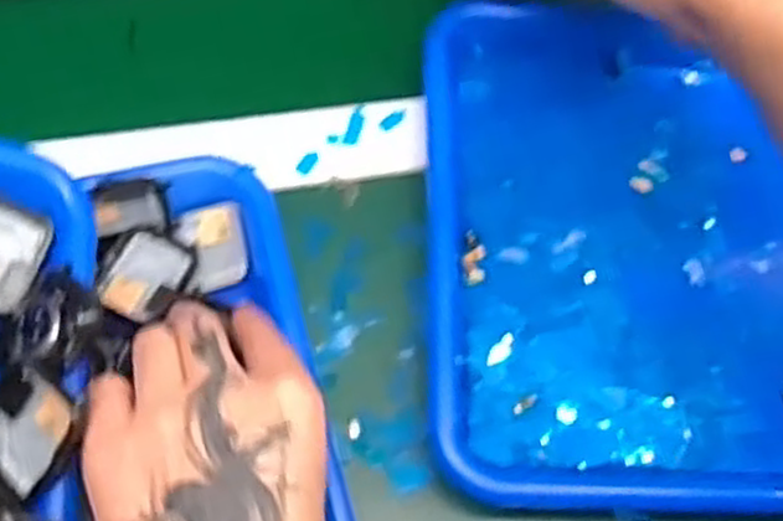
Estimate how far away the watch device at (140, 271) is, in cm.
41.2
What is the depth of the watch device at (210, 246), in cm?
41.8
